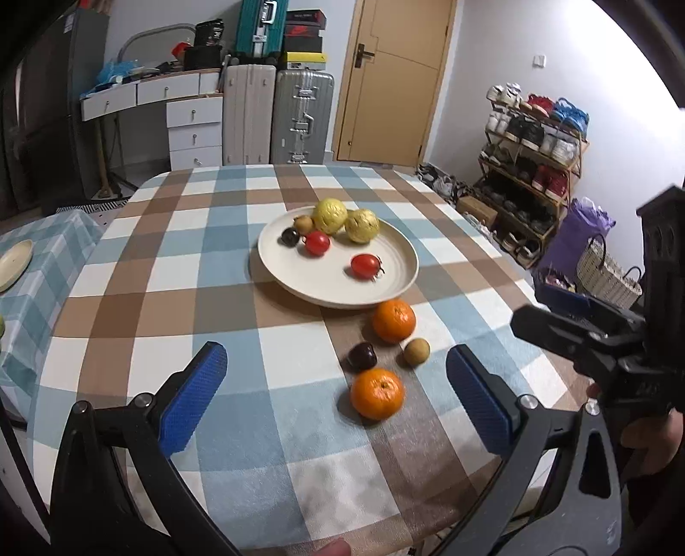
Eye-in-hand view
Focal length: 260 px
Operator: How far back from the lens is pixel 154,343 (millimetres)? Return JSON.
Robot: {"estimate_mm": 252}
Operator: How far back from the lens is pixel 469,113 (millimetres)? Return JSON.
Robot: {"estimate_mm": 2294}
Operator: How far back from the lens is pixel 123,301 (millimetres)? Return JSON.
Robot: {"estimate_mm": 284}
